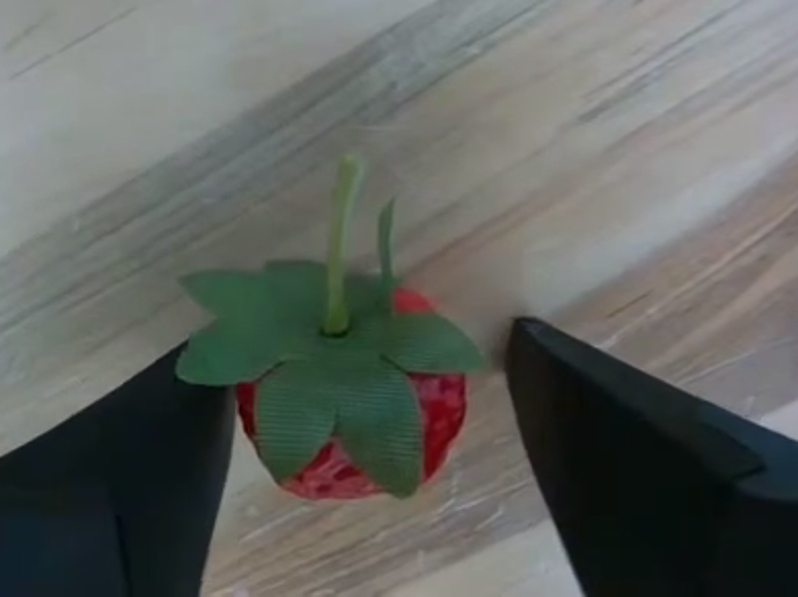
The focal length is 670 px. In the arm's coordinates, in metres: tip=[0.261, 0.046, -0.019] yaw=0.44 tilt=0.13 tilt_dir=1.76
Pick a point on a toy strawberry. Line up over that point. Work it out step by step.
Toy strawberry: pixel (340, 358)
Where the gripper would land: (370, 351)
Offset right in the picture ≈ -0.006 m
Offset up in the picture ≈ 0.005 m
Picture right, in the arm's axes = (cos(yaw), sin(yaw)) = (cos(0.44), sin(0.44)) = (0.905, 0.426)
Picture up, in the arm's axes = (-sin(yaw), cos(yaw)) = (-0.426, 0.905)
Move = offset right * picture right + offset up * picture up = -0.006 * (0.905, 0.426) + 0.005 * (-0.426, 0.905) = (-0.008, 0.002) m
Target = tip + move = (0.261, 0.046) + (-0.008, 0.002) = (0.253, 0.048) m
Distance to move = sqrt((-0.008)^2 + 0.002^2) = 0.008 m
Lined up to begin with (within 0.02 m)? 0.008 < 0.02, so yes
